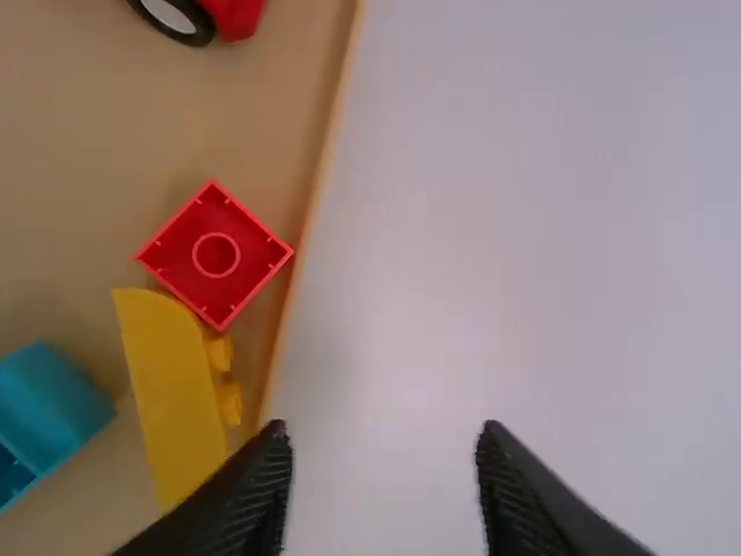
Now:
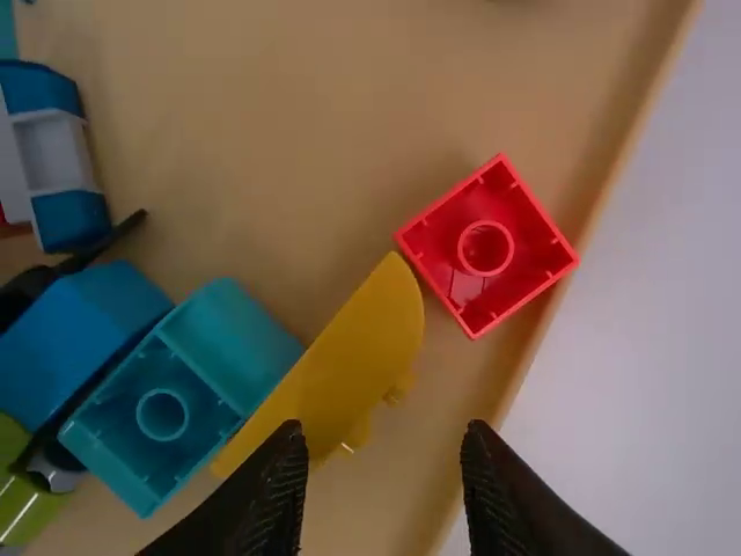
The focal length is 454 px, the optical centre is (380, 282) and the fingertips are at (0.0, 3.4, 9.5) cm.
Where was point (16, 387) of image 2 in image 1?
out of view
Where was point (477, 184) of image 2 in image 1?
[197, 205]
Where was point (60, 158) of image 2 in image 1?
out of view
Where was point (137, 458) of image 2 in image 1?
out of view
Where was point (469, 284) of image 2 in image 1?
[208, 286]
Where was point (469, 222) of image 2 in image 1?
[198, 237]
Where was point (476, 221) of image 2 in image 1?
[203, 235]
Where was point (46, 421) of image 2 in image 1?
out of view
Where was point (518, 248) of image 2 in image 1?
[243, 250]
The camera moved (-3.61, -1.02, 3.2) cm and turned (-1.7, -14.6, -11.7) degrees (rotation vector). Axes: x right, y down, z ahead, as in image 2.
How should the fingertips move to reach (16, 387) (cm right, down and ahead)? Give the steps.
Match in image 1: out of view, so can't triangulate
Depth: about 10.2 cm
Right of the camera = (x - centre x) * depth / focal length = (16 - 380) * 10.2 / 454 = -8.2 cm
Down from the camera = (y - centre y) * depth / focal length = (387 - 282) * 10.2 / 454 = 2.4 cm
From the fingertips = (right, down, depth) - fingertips = (-8.2, 2.4, 10.2) - (0.0, 3.4, 9.5) = (-8.2, -1.0, 0.7) cm
Between the fingers? no
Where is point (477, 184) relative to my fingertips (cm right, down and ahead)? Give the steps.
Match in image 1: (197, 205)
Lens distortion: small
Corrected for the turn = (197, 205) rotated by (1.7, 14.6, 11.7) degrees = (339, 174)
Parallax in x = 339 - 477 = -138 px
Pixels from centre = 339 - 380 = -41 px
Depth = (focal length * move right - pixels from centre * move ahead) / parallax = (454 * (-3.61) - (-41) * 3.2) / (-138) = (-1638.94 - (-131.2)) / (-138) = -1507.74 / (-138) = 10.9 cm
Right of the camera = (x - centre x) * depth / focal length = (477 - 380) * 10.9 / 454 = 2.3 cm
Down from the camera = (y - centre y) * depth / focal length = (184 - 282) * 10.9 / 454 = -2.4 cm
From the fingertips = (right, down, depth) - fingertips = (2.3, -2.4, 10.9) - (0.0, 3.4, 9.5) = (2.3, -5.8, 1.4) cm
Between the fingers? no
